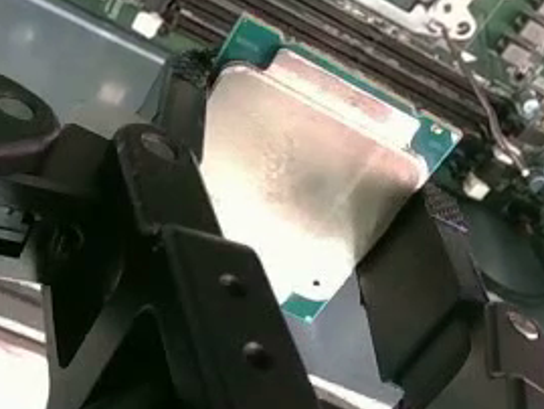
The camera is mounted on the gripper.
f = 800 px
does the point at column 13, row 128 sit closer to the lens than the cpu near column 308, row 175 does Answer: yes
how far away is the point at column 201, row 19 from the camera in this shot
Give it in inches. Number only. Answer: 11.8
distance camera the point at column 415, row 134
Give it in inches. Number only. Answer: 6.2
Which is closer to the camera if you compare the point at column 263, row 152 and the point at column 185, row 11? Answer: point at column 263, row 152
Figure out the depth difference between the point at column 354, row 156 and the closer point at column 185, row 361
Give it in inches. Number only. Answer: 2.8
